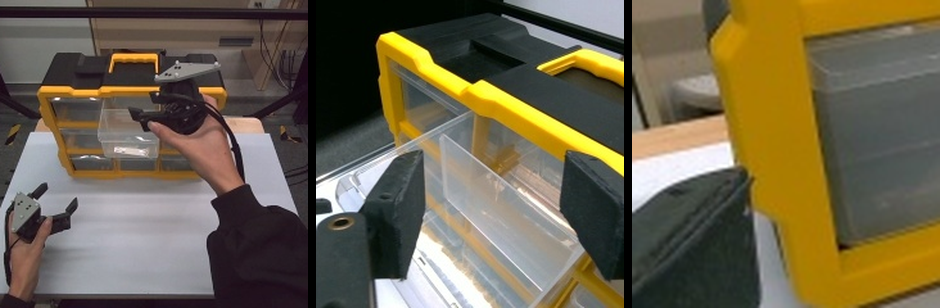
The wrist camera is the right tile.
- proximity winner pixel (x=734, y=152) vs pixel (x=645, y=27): pixel (x=734, y=152)
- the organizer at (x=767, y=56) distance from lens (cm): 18.8
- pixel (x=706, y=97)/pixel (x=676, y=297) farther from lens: pixel (x=706, y=97)
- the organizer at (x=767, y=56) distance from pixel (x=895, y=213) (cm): 8.3
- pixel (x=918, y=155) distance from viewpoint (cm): 22.9
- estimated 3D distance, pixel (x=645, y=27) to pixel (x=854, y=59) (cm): 119.8
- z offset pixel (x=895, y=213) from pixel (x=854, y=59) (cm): 4.1
